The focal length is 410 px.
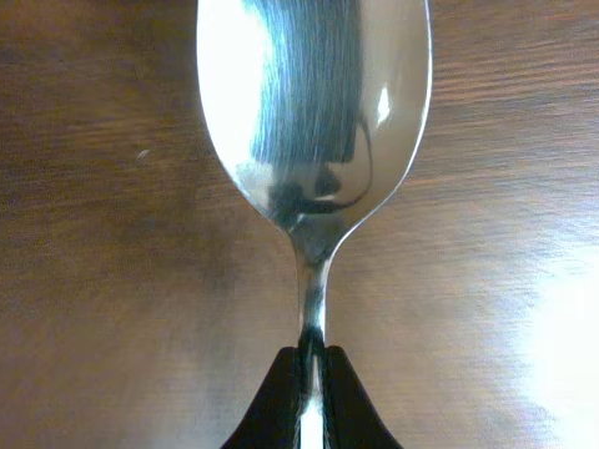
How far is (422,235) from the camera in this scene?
0.112m

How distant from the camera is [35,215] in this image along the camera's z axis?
0.110m

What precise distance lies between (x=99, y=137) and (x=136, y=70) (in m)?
0.020

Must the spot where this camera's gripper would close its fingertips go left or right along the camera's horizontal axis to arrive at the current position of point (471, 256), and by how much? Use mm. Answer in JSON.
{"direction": "right", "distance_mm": 46}

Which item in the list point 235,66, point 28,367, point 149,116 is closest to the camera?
point 235,66

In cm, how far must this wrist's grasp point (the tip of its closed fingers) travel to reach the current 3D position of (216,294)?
3.7

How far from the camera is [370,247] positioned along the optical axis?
11.3 cm

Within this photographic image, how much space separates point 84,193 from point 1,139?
23mm

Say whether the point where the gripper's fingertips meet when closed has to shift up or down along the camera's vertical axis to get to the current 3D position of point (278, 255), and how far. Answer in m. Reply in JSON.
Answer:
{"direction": "up", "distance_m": 0.025}

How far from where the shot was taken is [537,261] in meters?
0.115

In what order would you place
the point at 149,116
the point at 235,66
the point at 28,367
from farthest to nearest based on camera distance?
1. the point at 28,367
2. the point at 149,116
3. the point at 235,66

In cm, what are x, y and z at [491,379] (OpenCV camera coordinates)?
(6.2, 5.0, 12.7)

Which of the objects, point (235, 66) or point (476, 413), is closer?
point (235, 66)

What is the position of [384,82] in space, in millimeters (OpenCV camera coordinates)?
(17, -28, 78)

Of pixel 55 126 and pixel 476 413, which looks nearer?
pixel 55 126

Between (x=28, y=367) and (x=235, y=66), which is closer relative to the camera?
(x=235, y=66)

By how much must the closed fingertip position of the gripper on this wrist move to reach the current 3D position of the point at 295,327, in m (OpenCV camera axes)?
(-0.004, -0.003, 0.025)

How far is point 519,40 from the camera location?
98mm

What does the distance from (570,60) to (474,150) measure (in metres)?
0.032

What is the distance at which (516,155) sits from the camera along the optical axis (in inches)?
4.18

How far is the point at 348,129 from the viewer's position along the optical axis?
8.0 centimetres

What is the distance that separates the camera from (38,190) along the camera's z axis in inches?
4.26

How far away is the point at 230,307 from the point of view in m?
0.118

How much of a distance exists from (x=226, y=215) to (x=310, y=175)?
1.43 inches

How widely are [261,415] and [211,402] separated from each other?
0.074 m

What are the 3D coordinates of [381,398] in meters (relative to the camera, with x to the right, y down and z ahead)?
(0.026, 0.056, 0.129)
